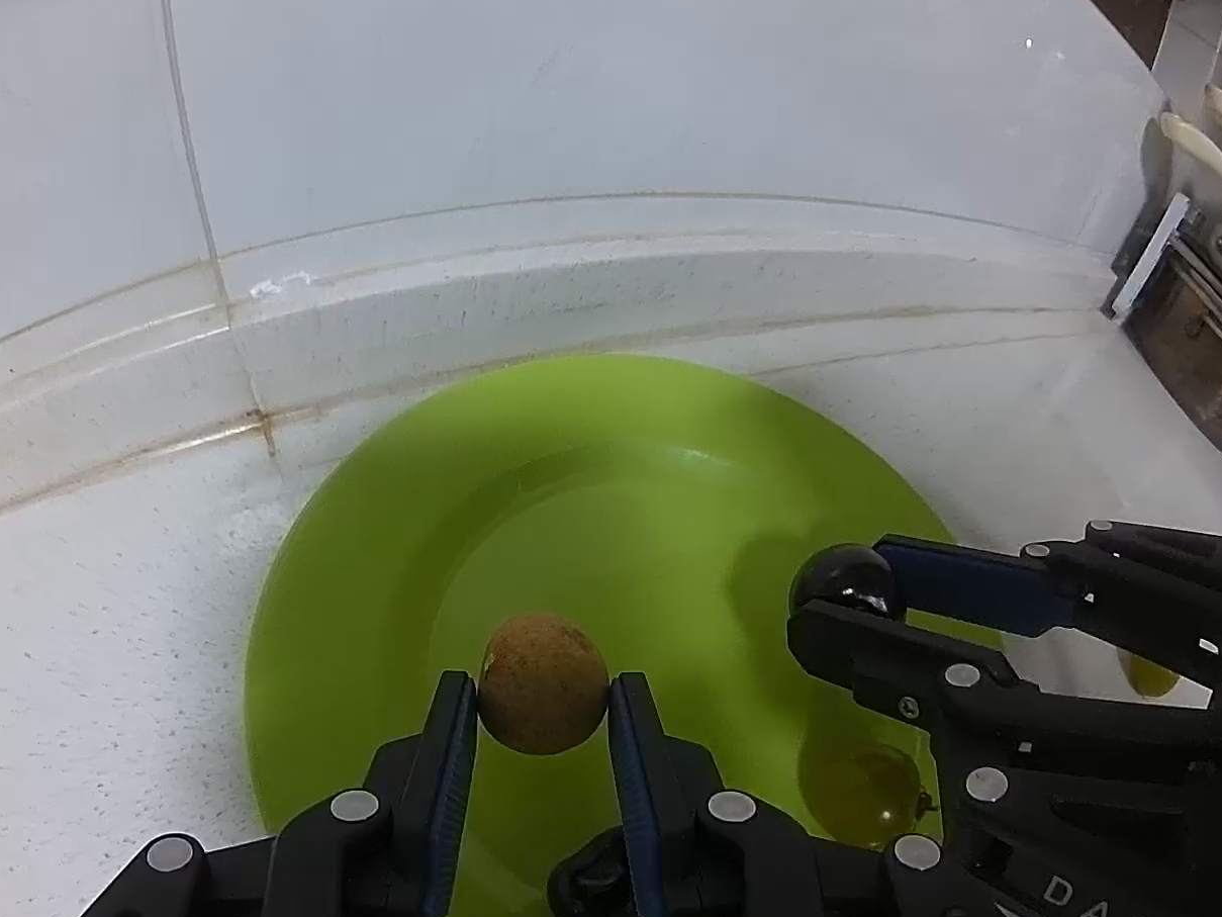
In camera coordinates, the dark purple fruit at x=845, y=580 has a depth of 0.13 m.
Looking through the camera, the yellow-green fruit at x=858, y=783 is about 0.13 m away.
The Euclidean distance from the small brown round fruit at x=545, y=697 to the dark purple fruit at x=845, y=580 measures 0.07 m.
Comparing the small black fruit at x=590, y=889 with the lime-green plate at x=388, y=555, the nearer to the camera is the small black fruit.
